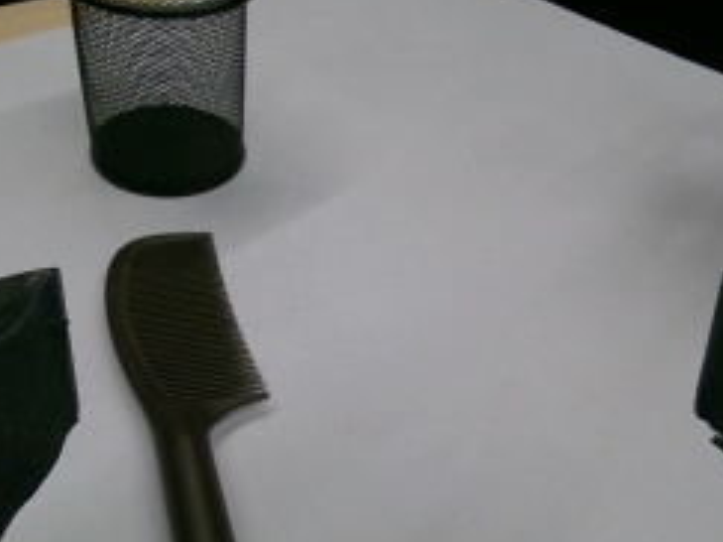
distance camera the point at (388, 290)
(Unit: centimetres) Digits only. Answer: 30.6
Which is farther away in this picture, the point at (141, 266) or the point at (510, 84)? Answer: point at (510, 84)
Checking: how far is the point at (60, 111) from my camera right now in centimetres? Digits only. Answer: 37.6
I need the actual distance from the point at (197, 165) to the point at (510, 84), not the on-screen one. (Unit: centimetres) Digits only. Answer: 26.2
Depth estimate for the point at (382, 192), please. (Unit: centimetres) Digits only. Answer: 36.4
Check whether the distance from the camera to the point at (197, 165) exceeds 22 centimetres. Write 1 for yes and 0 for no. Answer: 1
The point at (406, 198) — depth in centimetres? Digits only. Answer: 36.2
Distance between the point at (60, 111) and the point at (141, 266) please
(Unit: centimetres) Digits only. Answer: 15.0
